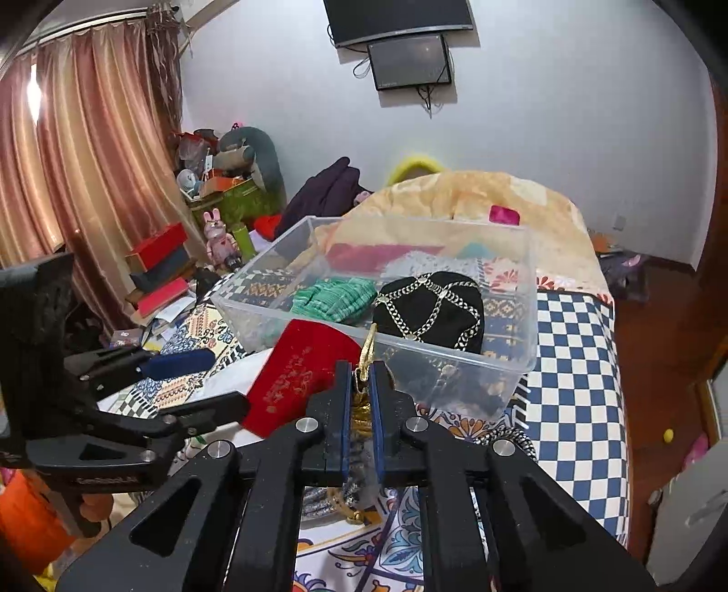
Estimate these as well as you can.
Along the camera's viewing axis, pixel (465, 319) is 19.0cm out.
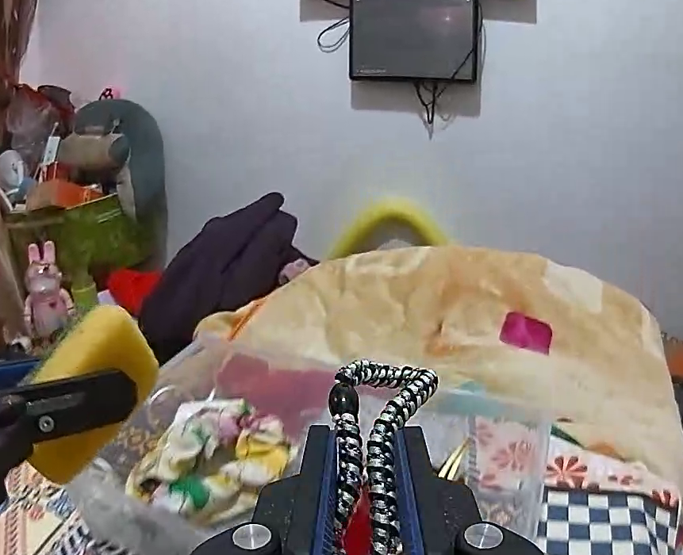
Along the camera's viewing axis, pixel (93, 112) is 171.3cm out.
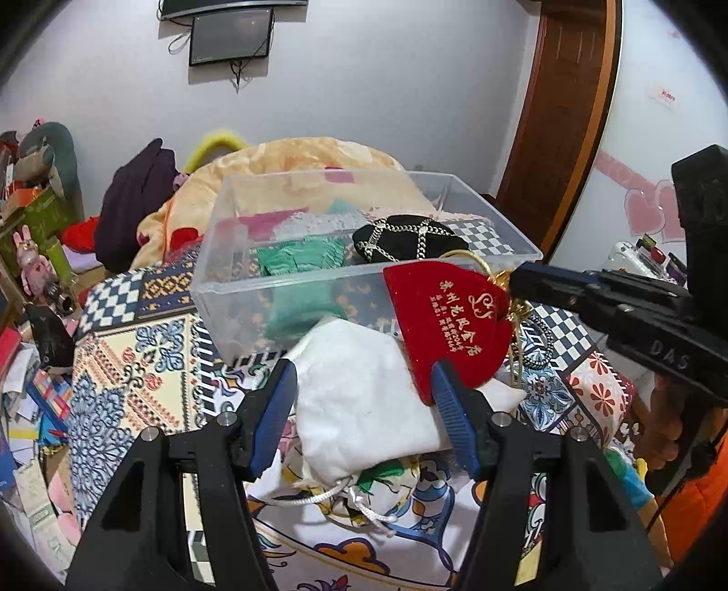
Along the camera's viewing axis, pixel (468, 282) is 14.4cm out.
